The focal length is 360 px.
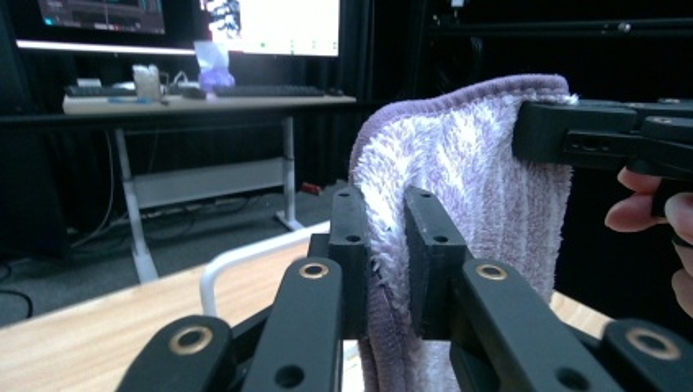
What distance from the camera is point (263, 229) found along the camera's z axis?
1.940 meters

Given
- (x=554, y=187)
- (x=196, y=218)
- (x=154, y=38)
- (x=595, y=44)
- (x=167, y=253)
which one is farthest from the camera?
(x=196, y=218)

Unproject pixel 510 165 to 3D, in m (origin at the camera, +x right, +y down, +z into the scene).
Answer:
(0.068, -0.013, 0.146)

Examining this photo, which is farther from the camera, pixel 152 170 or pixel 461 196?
pixel 152 170

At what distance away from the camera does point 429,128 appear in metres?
0.124

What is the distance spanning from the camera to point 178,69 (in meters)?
1.504

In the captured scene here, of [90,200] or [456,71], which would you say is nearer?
[456,71]

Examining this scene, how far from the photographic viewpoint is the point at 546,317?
56 mm

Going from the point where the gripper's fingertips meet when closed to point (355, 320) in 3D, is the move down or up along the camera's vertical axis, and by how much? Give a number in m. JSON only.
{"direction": "down", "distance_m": 0.026}

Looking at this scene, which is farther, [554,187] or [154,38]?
[154,38]

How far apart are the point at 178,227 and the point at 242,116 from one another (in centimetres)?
102.3

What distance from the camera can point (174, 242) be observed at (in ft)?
5.764

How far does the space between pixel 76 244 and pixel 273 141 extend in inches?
44.99

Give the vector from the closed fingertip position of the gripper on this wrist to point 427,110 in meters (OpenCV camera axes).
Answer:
(0.019, -0.033, 0.015)

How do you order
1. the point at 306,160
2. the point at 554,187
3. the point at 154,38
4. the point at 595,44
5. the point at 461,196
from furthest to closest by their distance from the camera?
the point at 306,160 > the point at 154,38 > the point at 595,44 > the point at 554,187 > the point at 461,196

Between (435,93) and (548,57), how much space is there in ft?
1.606

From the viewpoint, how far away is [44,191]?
1.256 meters

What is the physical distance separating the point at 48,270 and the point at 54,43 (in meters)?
0.938

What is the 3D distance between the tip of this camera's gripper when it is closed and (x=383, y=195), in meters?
0.013

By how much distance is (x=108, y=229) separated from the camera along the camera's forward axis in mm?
1803

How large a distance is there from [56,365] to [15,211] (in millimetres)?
1365

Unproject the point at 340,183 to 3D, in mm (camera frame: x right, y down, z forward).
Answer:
(-46, -95, 2660)

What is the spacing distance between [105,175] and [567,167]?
2049 mm

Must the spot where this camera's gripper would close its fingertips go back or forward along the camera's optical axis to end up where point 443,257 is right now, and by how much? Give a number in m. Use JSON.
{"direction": "back", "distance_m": 0.038}

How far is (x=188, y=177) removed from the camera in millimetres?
1641

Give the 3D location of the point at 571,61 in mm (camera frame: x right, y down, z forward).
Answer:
(687, -414, 1077)

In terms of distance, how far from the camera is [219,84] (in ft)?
4.830
